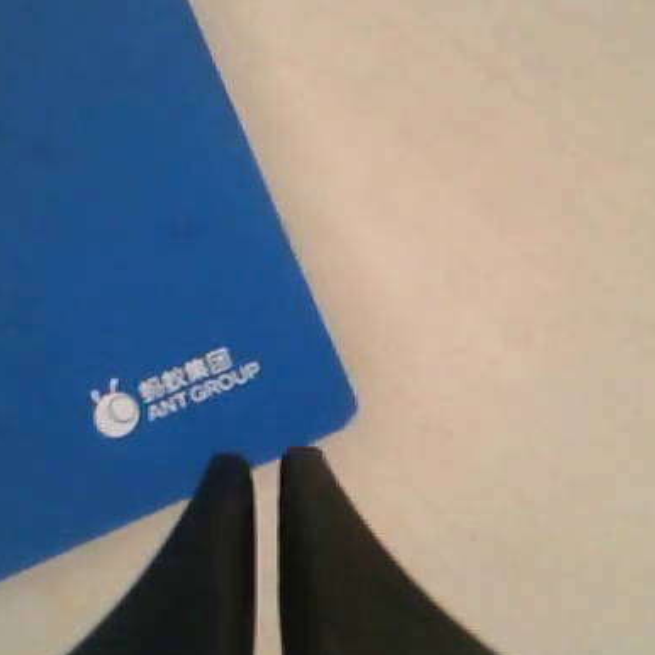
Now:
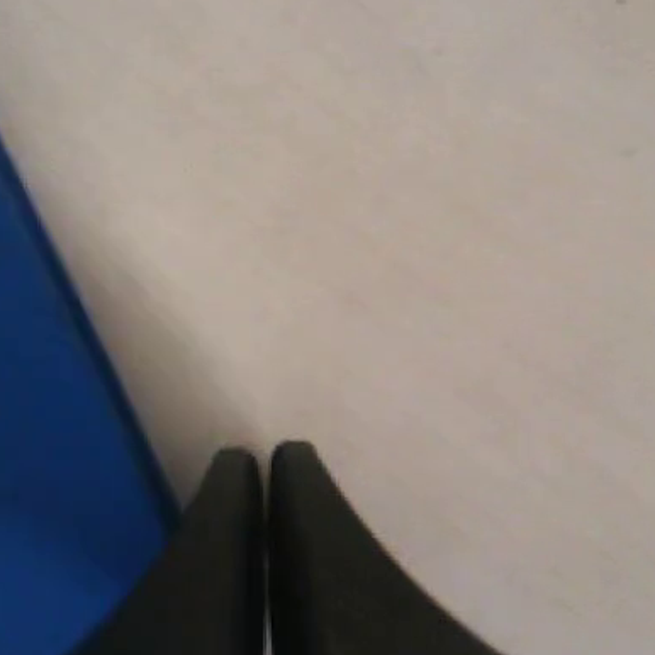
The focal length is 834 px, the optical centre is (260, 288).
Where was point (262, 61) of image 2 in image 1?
[357, 9]
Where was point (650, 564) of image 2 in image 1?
[592, 328]
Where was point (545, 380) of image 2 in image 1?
[529, 212]
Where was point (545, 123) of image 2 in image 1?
[536, 52]
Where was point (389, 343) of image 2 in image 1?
[430, 186]
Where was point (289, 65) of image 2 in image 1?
[374, 11]
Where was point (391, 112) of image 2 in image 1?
[438, 43]
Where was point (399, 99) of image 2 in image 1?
[443, 34]
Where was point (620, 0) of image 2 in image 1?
out of view
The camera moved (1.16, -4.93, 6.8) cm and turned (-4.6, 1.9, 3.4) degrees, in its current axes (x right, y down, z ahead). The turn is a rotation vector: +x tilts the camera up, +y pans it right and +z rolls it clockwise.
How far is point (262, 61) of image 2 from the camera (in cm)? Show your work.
Same point in image 1: (357, 9)
Lens distortion: small
Without the rotation = (357, 9) rotated by (4.6, -1.9, -3.4) degrees = (312, -71)
Disparity in y = -71 - 61 = -132 px
Pixels from centre = -71 - 288 = -359 px
Depth = (focal length * move down - pixels from centre * move ahead) / disparity = (834 * (-4.93) - (-359) * 6.8) / (-132) = (-4111.62 - (-2441.2)) / (-132) = -1670.42 / (-132) = 12.7 cm
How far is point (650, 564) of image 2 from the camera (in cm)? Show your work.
Same point in image 1: (592, 328)
Lens distortion: small
Without the rotation = (592, 328) rotated by (4.6, -1.9, -3.4) degrees = (560, 242)
Disparity in y = 242 - 564 = -322 px
Pixels from centre = 242 - 288 = -46 px
Depth = (focal length * move down - pixels from centre * move ahead) / disparity = (834 * (-4.93) - (-46) * 6.8) / (-322) = (-4111.62 - (-312.8)) / (-322) = -3798.82 / (-322) = 11.8 cm
